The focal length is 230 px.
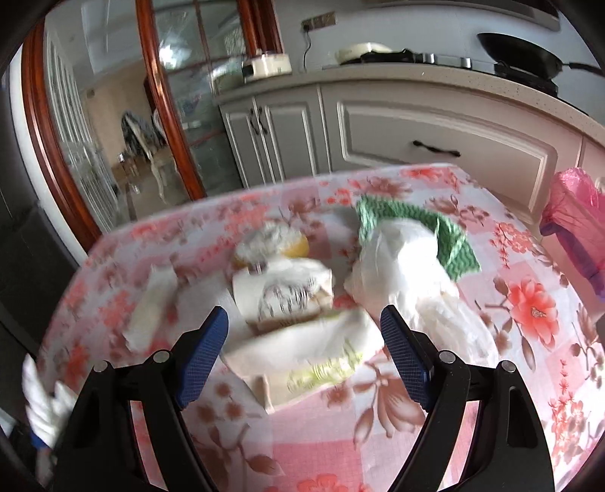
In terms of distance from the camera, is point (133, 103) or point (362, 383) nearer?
point (362, 383)

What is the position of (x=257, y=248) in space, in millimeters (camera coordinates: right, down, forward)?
(-44, -2, 221)

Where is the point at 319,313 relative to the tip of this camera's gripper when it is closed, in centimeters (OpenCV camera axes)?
(0.9, 0.2, 1.1)

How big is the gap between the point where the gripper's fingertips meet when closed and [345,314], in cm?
2.4

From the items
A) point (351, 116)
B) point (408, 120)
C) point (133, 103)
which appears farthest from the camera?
point (133, 103)

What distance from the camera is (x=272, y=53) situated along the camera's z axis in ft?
3.077

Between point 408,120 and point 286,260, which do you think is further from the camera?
point 408,120

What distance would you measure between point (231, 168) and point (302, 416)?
1.620 m

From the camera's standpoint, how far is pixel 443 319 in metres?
0.122

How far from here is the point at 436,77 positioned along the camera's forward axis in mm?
333

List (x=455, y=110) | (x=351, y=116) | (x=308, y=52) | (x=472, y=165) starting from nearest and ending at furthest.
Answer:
(x=455, y=110), (x=472, y=165), (x=351, y=116), (x=308, y=52)

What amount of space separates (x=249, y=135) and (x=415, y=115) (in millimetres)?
823

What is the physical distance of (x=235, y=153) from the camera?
123.9 cm

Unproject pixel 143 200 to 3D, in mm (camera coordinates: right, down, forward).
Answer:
(-2046, -636, 2411)

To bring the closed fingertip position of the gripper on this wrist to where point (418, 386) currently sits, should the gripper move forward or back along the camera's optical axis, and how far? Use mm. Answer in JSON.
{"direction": "back", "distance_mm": 63}

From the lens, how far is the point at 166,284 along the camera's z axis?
0.701 ft

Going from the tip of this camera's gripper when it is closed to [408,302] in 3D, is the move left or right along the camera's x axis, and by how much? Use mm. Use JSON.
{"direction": "right", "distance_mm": 64}

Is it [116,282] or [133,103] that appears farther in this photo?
[133,103]

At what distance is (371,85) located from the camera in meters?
0.481

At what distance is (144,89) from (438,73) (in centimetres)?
591.6

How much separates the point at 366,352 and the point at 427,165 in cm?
37.6

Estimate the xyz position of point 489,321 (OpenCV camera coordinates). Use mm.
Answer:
(159, 61, 146)

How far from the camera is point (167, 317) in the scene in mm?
209

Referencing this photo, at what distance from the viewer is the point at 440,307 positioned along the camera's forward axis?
127 mm

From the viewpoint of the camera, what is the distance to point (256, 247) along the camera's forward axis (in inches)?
8.75

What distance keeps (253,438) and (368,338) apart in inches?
4.13

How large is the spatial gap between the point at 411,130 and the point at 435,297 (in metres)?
0.525
